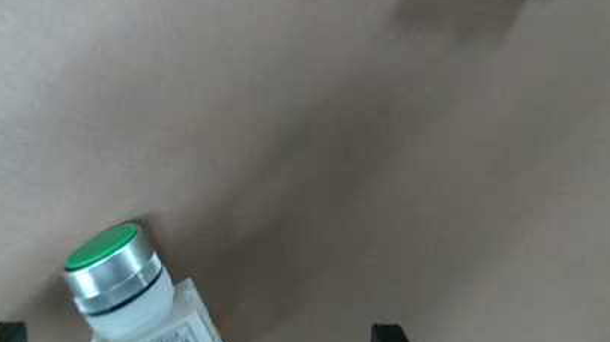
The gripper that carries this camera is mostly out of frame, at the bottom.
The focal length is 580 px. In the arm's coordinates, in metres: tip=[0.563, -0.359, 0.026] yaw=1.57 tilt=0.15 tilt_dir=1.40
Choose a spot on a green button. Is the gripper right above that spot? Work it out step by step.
Green button: at (143, 336)
Spot straight below the gripper: (194, 302)
Gap right in the image: about -0.016 m
Gap up in the image: about -0.008 m
Image right, in the arm's axes = (cos(yaw), sin(yaw)) = (cos(1.57), sin(1.57)) = (0.001, 1.000)
Image up, in the arm's axes = (-sin(yaw), cos(yaw)) = (-1.000, 0.001)
Move = gap right * image right + gap up * image up = -0.016 * (0.001, 1.000) + (-0.008) * (-1.000, 0.001) = (0.008, -0.016) m
New position = tip + move = (0.563, -0.359) + (0.008, -0.016) = (0.571, -0.375) m
Length of the move = sqrt(0.008^2 + (-0.016)^2) = 0.018 m
Lined up (within 0.02 m)? 0.018 < 0.02, so yes
